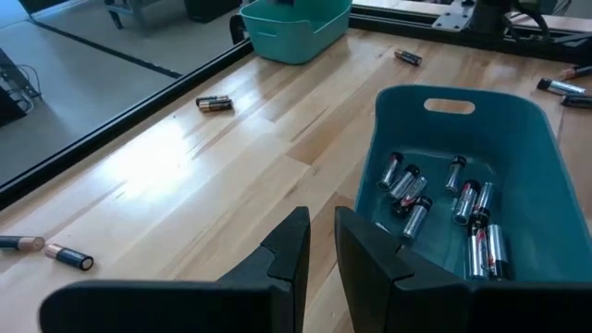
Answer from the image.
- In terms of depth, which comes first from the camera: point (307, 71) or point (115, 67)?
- Point (307, 71).
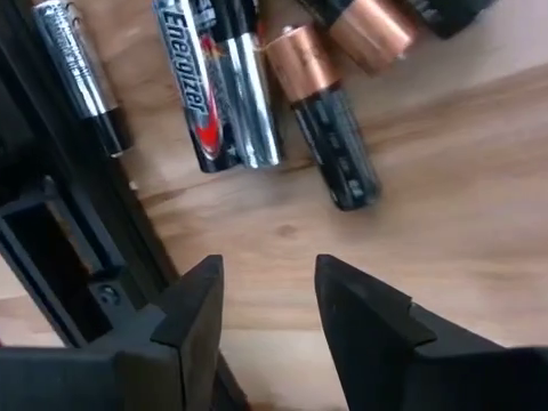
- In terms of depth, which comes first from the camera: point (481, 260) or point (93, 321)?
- Point (481, 260).
